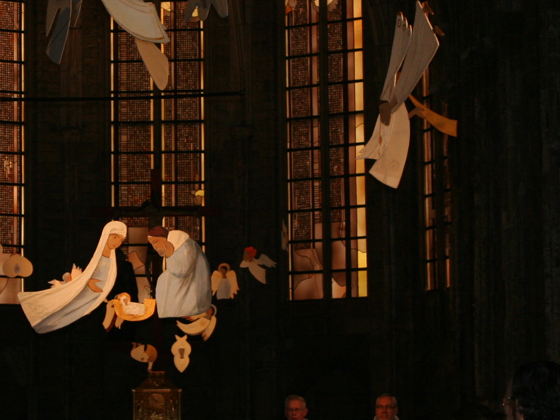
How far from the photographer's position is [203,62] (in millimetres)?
27232

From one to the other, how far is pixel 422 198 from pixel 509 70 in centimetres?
513

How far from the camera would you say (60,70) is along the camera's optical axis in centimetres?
2701

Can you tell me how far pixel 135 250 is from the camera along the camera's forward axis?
23073 millimetres

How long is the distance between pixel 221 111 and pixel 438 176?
428 cm

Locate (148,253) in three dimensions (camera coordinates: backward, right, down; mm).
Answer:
(-24239, -1773, 590)

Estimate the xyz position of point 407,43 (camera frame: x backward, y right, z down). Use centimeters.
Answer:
(-1355, 95, -125)

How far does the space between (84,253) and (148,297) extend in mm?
8814

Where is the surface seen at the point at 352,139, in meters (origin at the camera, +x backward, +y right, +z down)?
(-26.44, 1.06, -1.04)

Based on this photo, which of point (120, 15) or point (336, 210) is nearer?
point (120, 15)

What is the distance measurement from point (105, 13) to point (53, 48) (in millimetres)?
13887

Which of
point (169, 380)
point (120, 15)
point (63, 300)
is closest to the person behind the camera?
point (120, 15)

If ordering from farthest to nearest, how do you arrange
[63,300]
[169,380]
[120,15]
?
[169,380] > [63,300] > [120,15]

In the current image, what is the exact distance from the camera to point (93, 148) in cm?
2705

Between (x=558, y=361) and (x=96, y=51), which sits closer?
(x=558, y=361)

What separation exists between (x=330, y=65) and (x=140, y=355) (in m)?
8.07

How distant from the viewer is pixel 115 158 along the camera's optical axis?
2731 cm

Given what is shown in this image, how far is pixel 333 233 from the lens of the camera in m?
26.5

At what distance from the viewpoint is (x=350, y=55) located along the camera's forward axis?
26504 millimetres

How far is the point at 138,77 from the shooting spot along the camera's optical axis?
2727cm

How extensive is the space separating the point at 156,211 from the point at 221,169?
6429mm

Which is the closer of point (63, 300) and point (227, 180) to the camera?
point (63, 300)

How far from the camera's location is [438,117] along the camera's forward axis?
14569mm
